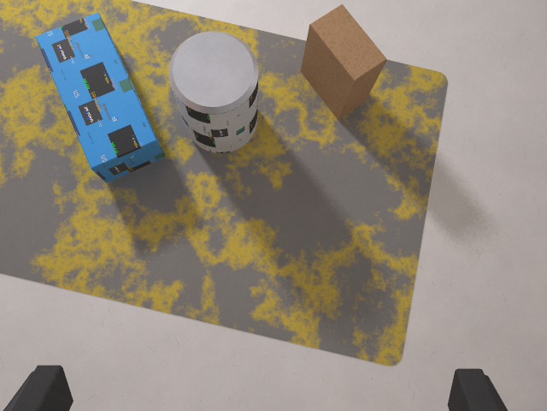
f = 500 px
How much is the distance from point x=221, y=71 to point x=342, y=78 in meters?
Around 0.113 m

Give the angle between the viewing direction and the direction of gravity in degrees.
Around 13 deg

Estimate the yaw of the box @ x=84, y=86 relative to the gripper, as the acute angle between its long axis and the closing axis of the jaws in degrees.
Around 64 deg

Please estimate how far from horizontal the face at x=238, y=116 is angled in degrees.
Around 90 deg

